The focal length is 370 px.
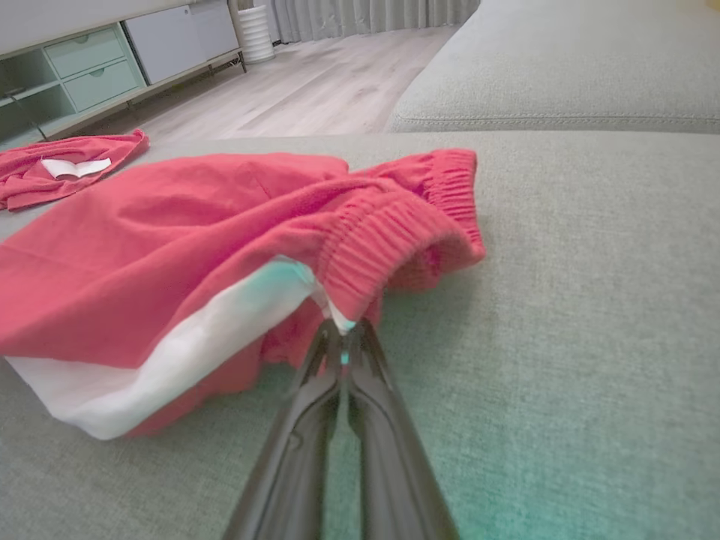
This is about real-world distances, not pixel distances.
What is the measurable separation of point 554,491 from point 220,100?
2563mm

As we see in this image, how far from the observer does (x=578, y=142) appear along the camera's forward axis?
0.282 metres

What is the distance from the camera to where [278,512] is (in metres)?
0.054

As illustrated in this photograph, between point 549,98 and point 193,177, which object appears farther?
point 549,98

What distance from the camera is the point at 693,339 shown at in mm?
133

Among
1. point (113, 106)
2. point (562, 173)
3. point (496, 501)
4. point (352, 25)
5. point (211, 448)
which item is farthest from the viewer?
point (352, 25)

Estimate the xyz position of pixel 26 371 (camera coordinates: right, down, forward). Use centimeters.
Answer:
(-14.6, 4.4, 14.7)

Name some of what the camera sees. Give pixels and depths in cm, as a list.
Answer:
- cloth (122, 254): 15.3 cm
- elastic waistband (385, 248): 10.3 cm
- low cabinet (46, 74): 164.2 cm

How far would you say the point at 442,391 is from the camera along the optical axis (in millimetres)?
130

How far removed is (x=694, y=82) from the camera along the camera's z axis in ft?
1.405

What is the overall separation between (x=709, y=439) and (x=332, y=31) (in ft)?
13.504

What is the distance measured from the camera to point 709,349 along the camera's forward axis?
0.129 metres

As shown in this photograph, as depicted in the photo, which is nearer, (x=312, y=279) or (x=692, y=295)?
(x=312, y=279)

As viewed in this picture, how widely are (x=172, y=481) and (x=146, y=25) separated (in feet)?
8.567

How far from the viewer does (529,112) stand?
0.465 metres

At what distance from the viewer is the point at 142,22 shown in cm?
199.3

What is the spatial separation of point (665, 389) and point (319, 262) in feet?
0.394

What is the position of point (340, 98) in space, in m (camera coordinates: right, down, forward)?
(-0.097, -0.844, 1.888)
